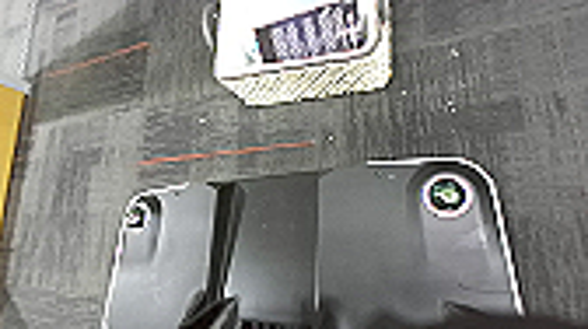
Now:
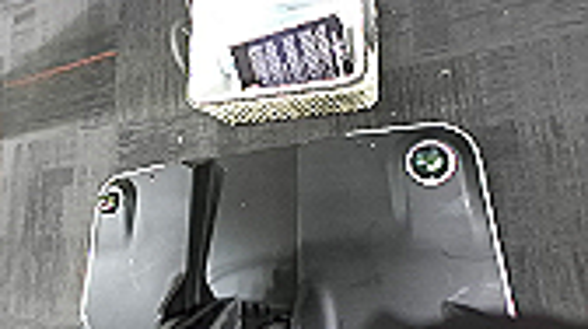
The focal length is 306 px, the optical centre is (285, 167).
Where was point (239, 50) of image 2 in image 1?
[262, 32]
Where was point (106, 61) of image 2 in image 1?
[139, 52]
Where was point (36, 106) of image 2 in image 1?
[71, 94]
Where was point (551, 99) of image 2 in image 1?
[554, 76]
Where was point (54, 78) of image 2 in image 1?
[89, 68]
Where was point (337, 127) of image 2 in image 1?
[351, 107]
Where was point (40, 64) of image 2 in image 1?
[77, 56]
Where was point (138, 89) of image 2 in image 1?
[166, 76]
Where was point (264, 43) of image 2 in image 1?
[285, 25]
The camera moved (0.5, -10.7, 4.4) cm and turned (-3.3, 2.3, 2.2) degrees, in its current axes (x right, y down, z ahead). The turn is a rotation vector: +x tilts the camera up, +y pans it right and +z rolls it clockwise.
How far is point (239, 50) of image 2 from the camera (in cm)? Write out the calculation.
Same point in image 1: (262, 32)
Lens distortion: small
Without the rotation = (262, 32) rotated by (3.3, -2.3, -2.2) degrees = (243, 11)
Disparity in y = 11 - 50 = -39 px
Pixels from centre = 11 - 167 = -156 px
Depth = (focal length * move down - pixels from centre * move ahead) / disparity = (306 * (-10.7) - (-156) * 4.4) / (-39) = (-3274.2 - (-686.4)) / (-39) = -2587.8 / (-39) = 66.4 cm
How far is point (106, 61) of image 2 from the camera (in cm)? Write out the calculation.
Same point in image 1: (139, 52)
Lens distortion: small
Without the rotation = (139, 52) rotated by (3.3, -2.3, -2.2) degrees = (115, 35)
Disparity in y = 35 - 61 = -26 px
Pixels from centre = 35 - 167 = -132 px
Depth = (focal length * move down - pixels from centre * move ahead) / disparity = (306 * (-10.7) - (-132) * 4.4) / (-26) = (-3274.2 - (-580.8)) / (-26) = -2693.4 / (-26) = 103.6 cm
